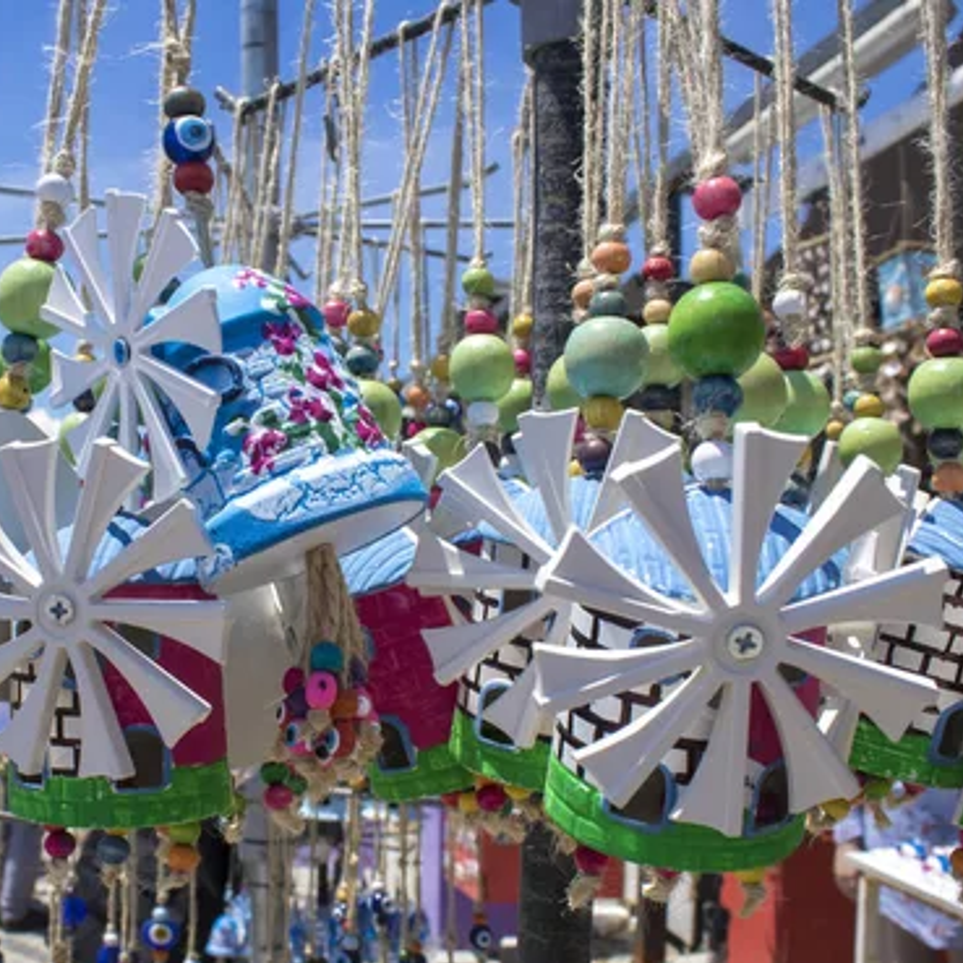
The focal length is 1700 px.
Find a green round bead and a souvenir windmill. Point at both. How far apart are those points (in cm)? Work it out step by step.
Green round bead: pixel (716, 330), depth ~ 44.7 cm
Souvenir windmill: pixel (716, 656), depth ~ 41.1 cm
Difference across the image ~ 8.4 cm
Depth difference = 44.7 - 41.1 = 3.6 cm
Straight-line distance = sqrt(difference across the image**2 + depth difference**2) = sqrt(8.4**2 + 3.6**2) = 9.1 cm
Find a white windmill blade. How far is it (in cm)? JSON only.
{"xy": [755, 502], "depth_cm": 40.5}
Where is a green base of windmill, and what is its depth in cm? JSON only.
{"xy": [661, 841], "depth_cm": 42.7}
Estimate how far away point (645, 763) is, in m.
0.41
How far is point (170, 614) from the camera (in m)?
0.45
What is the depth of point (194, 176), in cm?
51.7
